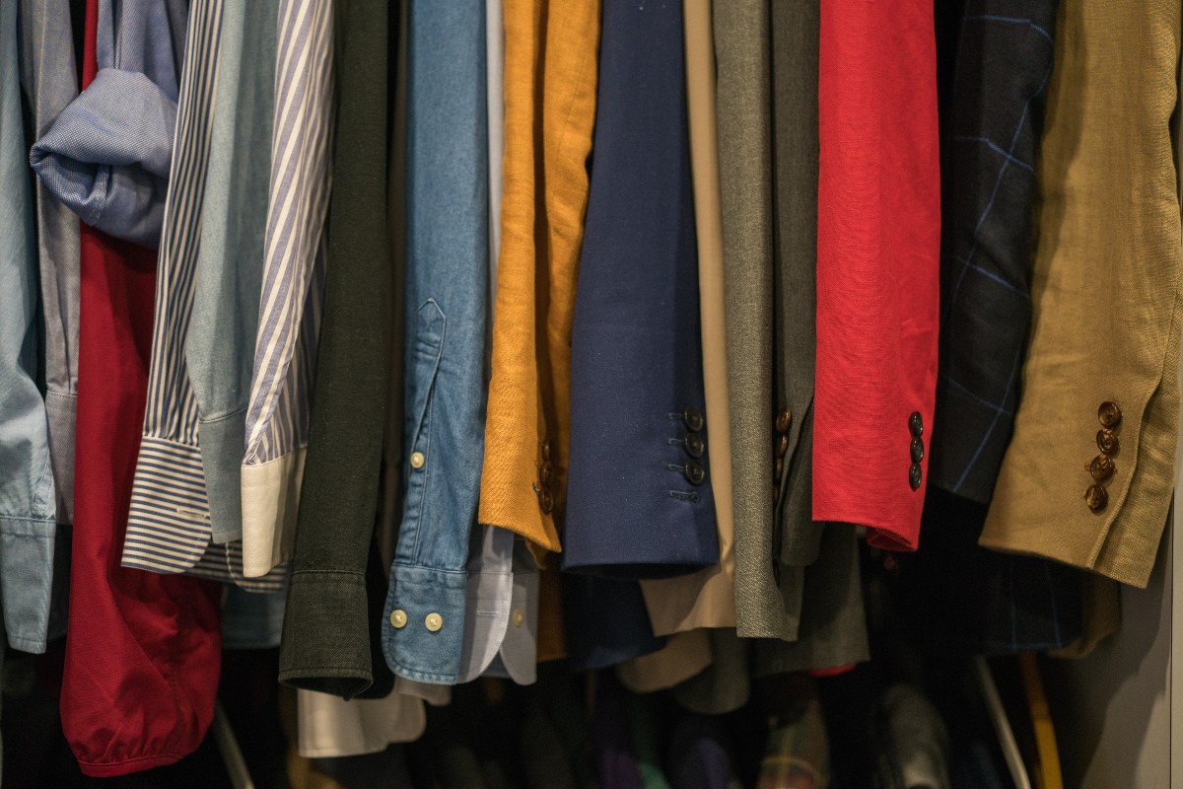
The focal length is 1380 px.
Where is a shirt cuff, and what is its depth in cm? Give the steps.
Pixel: (112, 156)
Edge pixels: (112, 69), (112, 235)
Size in pixels = 235 - 69 = 166 px
Physical size ≈ 10.3 cm
Distance from the camera = focal length × physical size / size in pixels = 1380 × 10.3 / 166 = 85.6 cm
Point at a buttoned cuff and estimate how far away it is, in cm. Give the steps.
Pixel: (326, 634)
Edge pixels: (323, 571), (327, 692)
Size in pixels = √((327 - 323)² + (692 - 571)²) = 121 px
Physical size ≈ 7.1 cm
Distance from the camera = focal length × physical size / size in pixels = 1380 × 7.1 / 121 = 81.0 cm
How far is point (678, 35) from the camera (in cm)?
89.2
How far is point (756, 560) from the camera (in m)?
0.83
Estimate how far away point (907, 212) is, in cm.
82.6
